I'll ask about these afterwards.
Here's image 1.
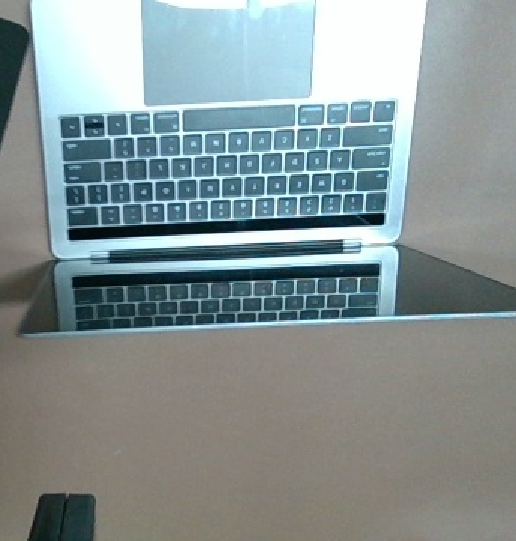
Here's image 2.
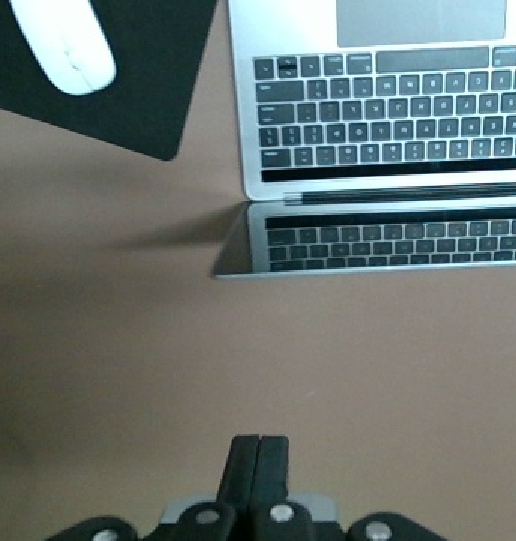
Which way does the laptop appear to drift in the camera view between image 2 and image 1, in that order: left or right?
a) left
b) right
a) left

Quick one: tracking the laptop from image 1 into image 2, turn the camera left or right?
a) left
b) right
b) right

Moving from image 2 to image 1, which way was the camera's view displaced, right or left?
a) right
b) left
a) right

